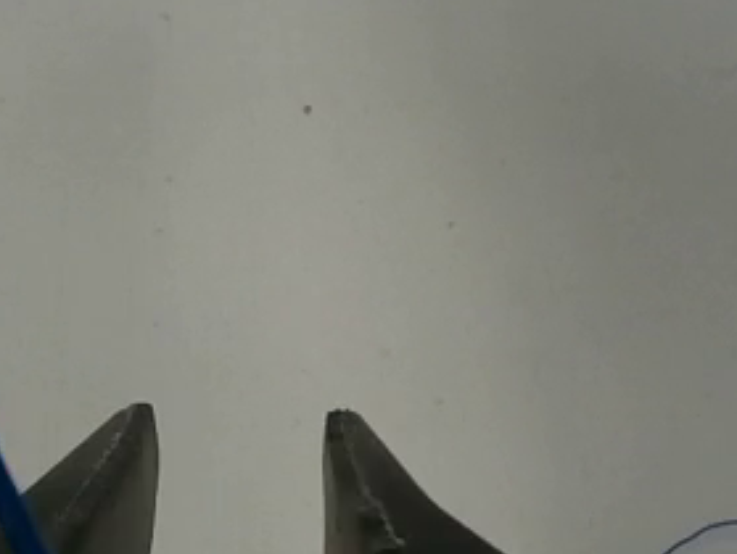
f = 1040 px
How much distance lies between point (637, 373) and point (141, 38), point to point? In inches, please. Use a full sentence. The vector from point (637, 373) to point (141, 38) has a length of 13 inches.
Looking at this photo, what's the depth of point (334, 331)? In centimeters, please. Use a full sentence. The camera sees point (334, 331) at a depth of 43 centimeters.
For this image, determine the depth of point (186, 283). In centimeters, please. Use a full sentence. The z-distance from the camera to point (186, 283) is 45 centimeters.
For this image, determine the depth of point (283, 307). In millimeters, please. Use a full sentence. Point (283, 307) appears at a camera distance of 438 millimeters.
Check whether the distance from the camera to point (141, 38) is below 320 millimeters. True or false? False
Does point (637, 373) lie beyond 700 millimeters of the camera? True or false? False
